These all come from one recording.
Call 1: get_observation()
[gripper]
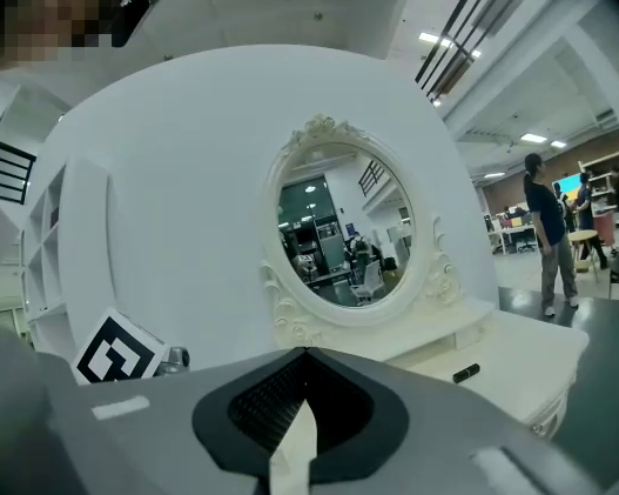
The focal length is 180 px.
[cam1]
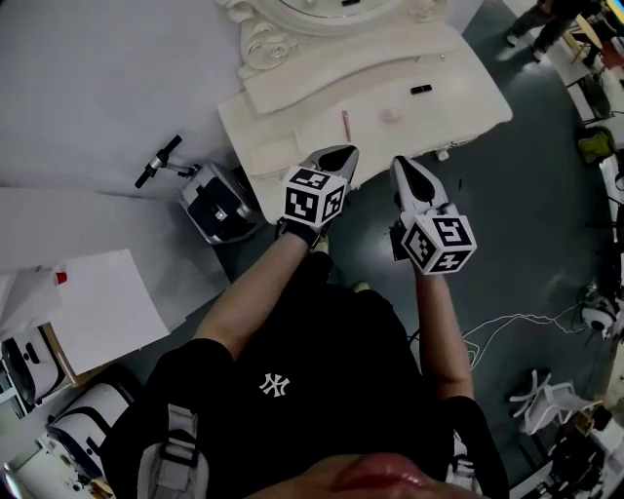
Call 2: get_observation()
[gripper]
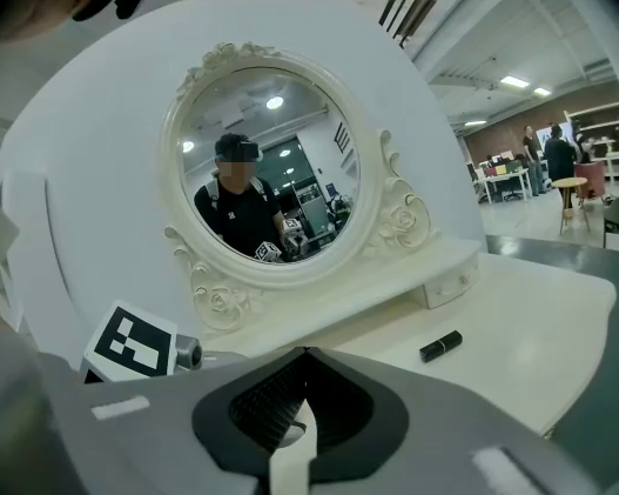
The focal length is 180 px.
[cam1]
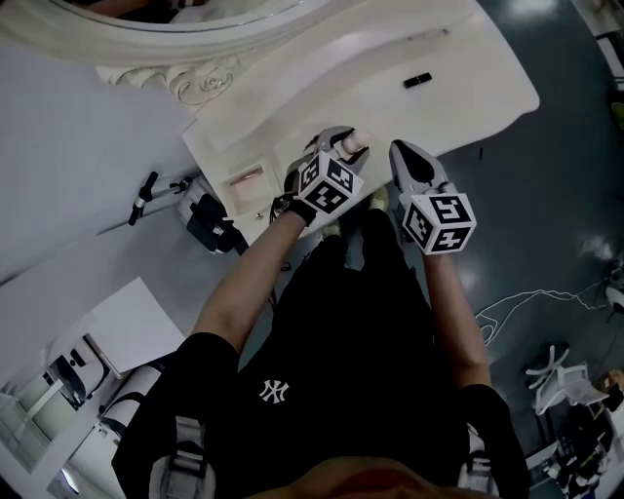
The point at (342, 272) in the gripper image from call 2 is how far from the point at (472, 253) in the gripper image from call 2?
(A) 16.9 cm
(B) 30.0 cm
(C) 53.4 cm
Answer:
(B) 30.0 cm
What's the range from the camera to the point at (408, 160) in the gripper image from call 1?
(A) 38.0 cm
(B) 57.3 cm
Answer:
(B) 57.3 cm
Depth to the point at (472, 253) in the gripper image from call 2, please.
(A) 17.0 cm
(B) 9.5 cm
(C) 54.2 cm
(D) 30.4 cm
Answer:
(D) 30.4 cm
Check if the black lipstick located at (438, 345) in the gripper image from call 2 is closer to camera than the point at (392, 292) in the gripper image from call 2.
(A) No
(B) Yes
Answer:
(B) Yes
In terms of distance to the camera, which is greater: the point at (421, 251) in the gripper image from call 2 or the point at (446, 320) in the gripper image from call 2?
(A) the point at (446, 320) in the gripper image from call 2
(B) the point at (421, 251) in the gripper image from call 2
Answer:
(B) the point at (421, 251) in the gripper image from call 2
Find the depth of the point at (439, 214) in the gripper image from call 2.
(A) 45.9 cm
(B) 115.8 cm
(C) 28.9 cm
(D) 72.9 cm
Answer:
(A) 45.9 cm
